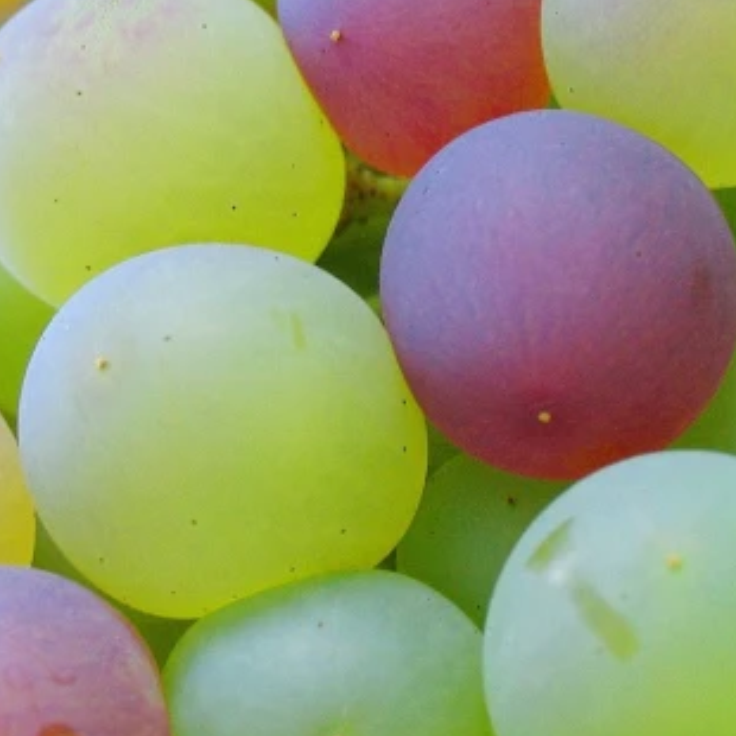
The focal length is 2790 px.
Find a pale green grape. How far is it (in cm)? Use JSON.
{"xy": [217, 430], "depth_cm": 11.9}
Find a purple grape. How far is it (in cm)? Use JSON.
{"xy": [561, 295], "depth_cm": 11.8}
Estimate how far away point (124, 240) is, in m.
0.129
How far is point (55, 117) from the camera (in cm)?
12.8
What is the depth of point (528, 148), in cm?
12.2
